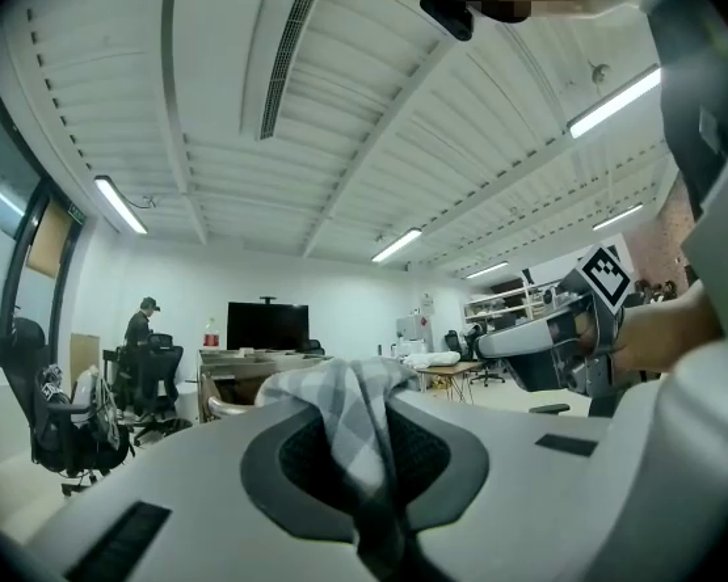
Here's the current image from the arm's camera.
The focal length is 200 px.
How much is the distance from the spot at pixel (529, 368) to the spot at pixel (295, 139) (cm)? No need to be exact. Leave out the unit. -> 222
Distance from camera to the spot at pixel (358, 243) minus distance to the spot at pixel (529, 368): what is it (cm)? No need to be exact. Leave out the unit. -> 361
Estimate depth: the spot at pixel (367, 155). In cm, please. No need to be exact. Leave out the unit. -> 166
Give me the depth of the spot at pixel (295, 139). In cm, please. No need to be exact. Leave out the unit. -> 155
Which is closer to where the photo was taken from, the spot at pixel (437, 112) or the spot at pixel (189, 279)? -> spot at pixel (437, 112)
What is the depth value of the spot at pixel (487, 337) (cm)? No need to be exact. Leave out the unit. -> 18
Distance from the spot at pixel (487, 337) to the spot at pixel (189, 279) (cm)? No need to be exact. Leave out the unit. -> 386
